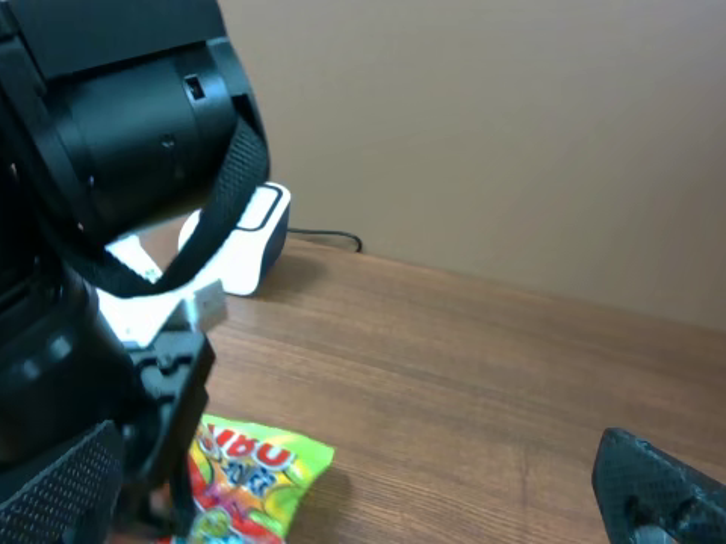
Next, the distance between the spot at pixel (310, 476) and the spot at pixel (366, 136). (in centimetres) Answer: About 40.7 centimetres
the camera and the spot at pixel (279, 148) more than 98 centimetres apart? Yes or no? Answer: No
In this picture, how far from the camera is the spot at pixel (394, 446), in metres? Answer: About 0.351 metres
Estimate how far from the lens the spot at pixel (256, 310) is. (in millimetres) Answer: About 487 millimetres
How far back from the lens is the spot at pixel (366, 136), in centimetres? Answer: About 58.9 centimetres
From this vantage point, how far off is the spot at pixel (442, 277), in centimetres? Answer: About 62.1 centimetres
